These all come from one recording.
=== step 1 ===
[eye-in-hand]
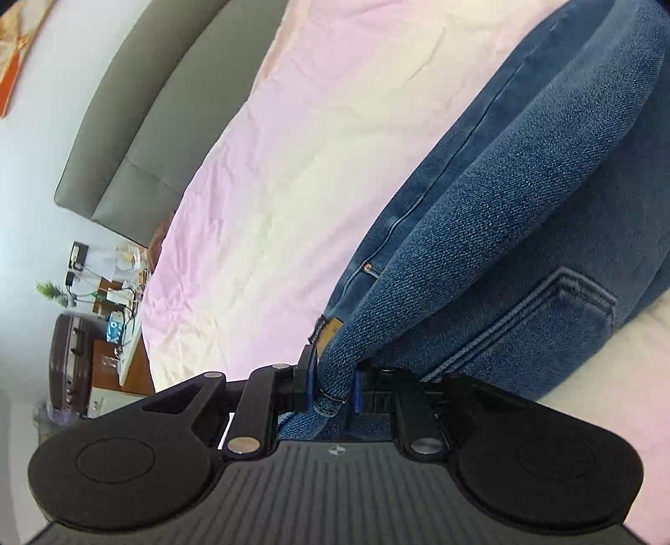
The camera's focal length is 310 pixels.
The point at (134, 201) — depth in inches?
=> The point at (134, 201) sits 39.7in from the camera.
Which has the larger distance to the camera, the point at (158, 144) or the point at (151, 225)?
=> When the point at (158, 144) and the point at (151, 225) are compared by camera distance, the farther is the point at (151, 225).
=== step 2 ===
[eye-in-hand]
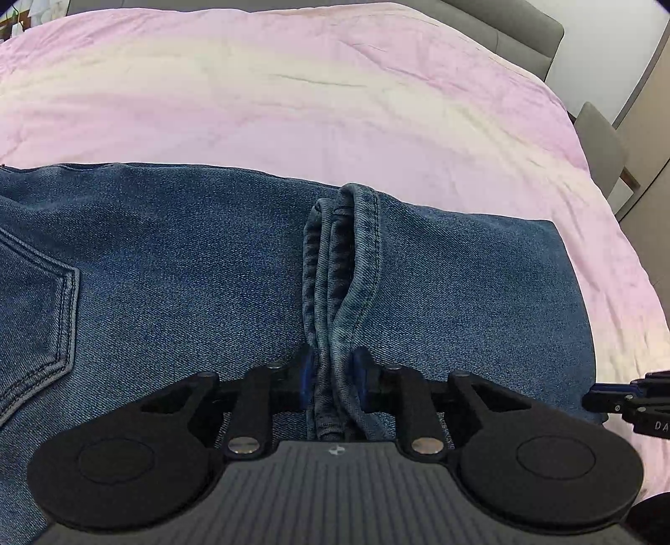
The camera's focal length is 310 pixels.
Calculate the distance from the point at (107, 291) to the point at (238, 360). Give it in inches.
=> In the real scene, the point at (107, 291) and the point at (238, 360) are separated by 3.3in, point to point.
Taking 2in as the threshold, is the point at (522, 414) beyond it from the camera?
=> Yes.
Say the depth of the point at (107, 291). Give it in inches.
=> Along the camera's viewing axis, the point at (107, 291) is 5.4in out.
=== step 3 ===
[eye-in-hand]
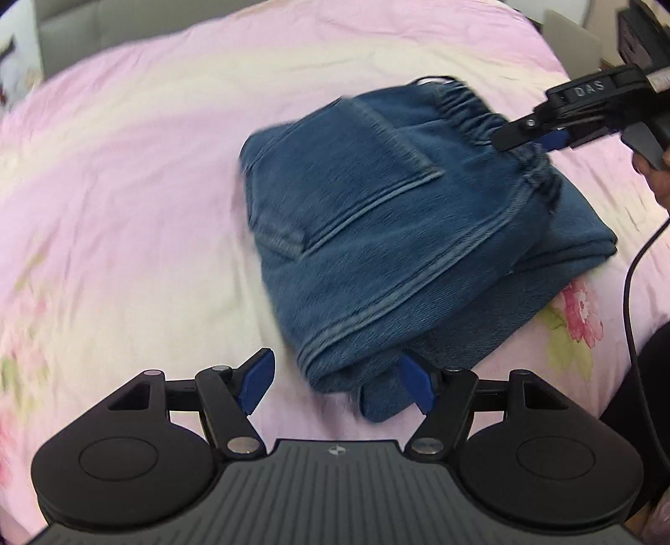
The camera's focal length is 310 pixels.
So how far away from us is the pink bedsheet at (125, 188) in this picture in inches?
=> The pink bedsheet at (125, 188) has a depth from the camera of 10.8in.
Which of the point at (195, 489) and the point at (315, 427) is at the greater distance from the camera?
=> Of the point at (195, 489) and the point at (315, 427), the one farther from the camera is the point at (315, 427).
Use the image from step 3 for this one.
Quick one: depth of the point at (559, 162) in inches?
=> The estimated depth of the point at (559, 162) from the camera is 15.0in.
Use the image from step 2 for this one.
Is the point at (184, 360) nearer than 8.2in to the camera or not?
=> Yes.
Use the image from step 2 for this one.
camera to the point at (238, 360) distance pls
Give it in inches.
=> The distance between the lens and the point at (238, 360) is 5.6in.
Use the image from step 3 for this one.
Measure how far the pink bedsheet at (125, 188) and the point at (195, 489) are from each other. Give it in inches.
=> The Euclidean distance from the pink bedsheet at (125, 188) to the point at (195, 489) measures 13.4in.
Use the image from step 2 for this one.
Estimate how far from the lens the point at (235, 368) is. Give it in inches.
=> From the lens, the point at (235, 368) is about 5.5in away.
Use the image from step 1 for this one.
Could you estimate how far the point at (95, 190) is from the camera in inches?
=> The point at (95, 190) sits 37.4in from the camera.
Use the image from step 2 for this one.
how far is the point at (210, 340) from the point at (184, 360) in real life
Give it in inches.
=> The straight-line distance between the point at (184, 360) and the point at (210, 340) is 0.7in.
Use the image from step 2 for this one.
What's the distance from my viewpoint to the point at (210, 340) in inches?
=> The point at (210, 340) sits 5.6in from the camera.
